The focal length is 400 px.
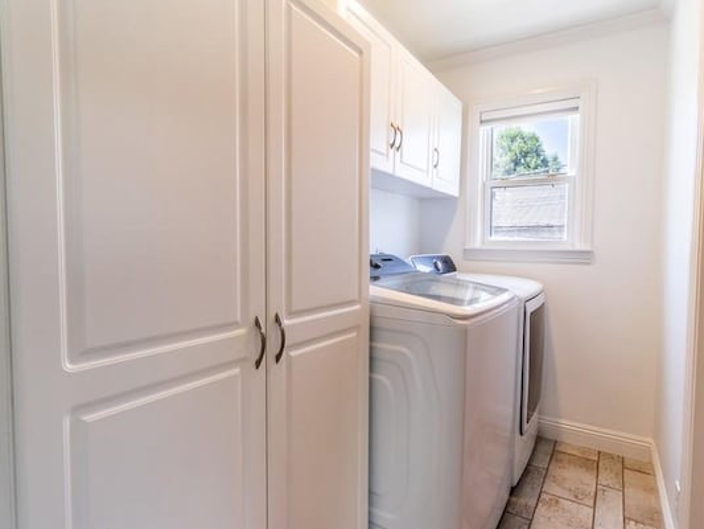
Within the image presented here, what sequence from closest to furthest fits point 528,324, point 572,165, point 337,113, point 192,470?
point 192,470 < point 337,113 < point 528,324 < point 572,165

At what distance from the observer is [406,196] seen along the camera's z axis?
2.71m

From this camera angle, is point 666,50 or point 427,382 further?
point 666,50

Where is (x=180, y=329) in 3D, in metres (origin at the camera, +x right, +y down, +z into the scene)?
(-0.35, 0.13, 0.82)

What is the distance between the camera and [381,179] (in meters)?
2.13

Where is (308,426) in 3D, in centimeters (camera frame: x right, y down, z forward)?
(-12, 46, 113)

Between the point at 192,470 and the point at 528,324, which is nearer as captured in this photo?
the point at 192,470

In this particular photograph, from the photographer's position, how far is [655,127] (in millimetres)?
2099

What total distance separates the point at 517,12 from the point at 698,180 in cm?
143

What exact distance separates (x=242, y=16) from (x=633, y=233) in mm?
2256

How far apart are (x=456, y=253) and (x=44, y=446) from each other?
8.01ft

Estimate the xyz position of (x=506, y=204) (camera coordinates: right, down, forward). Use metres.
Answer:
(1.04, -0.40, 2.61)

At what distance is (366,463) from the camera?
1.37 meters

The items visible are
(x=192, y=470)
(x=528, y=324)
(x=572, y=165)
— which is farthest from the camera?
(x=572, y=165)

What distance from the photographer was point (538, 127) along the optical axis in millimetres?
2507

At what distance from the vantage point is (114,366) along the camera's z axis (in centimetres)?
72

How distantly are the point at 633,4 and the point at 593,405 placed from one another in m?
2.21

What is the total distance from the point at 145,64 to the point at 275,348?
0.66 metres

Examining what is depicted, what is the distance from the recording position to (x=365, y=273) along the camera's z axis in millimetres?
1340

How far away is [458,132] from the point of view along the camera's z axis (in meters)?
2.59

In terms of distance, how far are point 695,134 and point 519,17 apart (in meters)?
1.31

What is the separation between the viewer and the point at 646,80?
212cm

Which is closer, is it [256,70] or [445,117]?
[256,70]
